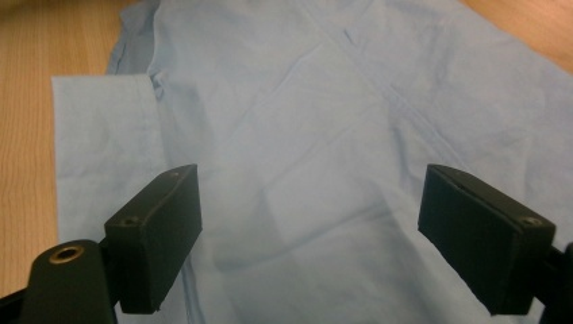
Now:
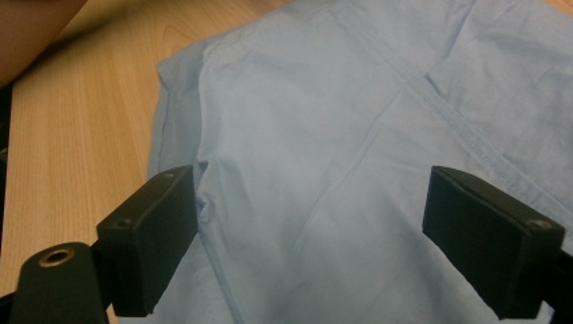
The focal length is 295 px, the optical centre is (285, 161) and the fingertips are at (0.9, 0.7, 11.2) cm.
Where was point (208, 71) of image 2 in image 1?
[164, 12]
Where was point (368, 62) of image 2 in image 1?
[301, 21]
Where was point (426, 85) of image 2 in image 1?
[343, 38]
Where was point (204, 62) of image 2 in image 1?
[160, 6]
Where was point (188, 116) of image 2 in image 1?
[141, 52]
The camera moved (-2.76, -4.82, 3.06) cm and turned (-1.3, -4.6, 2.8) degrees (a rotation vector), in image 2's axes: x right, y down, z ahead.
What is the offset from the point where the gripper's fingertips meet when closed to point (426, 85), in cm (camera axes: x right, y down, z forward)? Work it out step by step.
In image 1: (343, 38)
Lens distortion: small
With the camera's turn undone = (343, 38) rotated by (1.3, 4.6, -2.8) degrees = (362, 24)
Parallax in x = 362 - 426 = -64 px
Pixels from centre = 362 - 285 = 77 px
Depth = (focal length * move right - pixels from centre * move ahead) / parallax = (295 * (-2.76) - 77 * 3.06) / (-64) = (-814.2 - 235.62) / (-64) = -1049.82 / (-64) = 16.4 cm
Right of the camera = (x - centre x) * depth / focal length = (426 - 285) * 16.4 / 295 = 7.8 cm
Down from the camera = (y - centre y) * depth / focal length = (85 - 161) * 16.4 / 295 = -4.2 cm
From the fingertips = (right, down, depth) - fingertips = (7.8, -4.2, 16.4) - (0.9, 0.7, 11.2) = (6.9, -4.9, 5.2) cm
If I closed now, would that point be between the fingertips? no
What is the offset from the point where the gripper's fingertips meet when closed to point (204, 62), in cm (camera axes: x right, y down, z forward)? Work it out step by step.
In image 1: (160, 6)
Lens distortion: small
With the camera's turn undone = (160, 6) rotated by (1.3, 4.6, -2.8) degrees = (178, 8)
Parallax in y = 8 - 62 = -54 px
Pixels from centre = 8 - 161 = -153 px
Depth = (focal length * move down - pixels from centre * move ahead) / parallax = (295 * (-4.82) - (-153) * 3.06) / (-54) = (-1421.9 - (-468.18)) / (-54) = -953.72 / (-54) = 17.7 cm
Right of the camera = (x - centre x) * depth / focal length = (204 - 285) * 17.7 / 295 = -4.9 cm
Down from the camera = (y - centre y) * depth / focal length = (62 - 161) * 17.7 / 295 = -5.9 cm
From the fingertips = (right, down, depth) - fingertips = (-4.9, -5.9, 17.7) - (0.9, 0.7, 11.2) = (-5.8, -6.6, 6.5) cm
If I closed now, would that point be between the fingertips? no
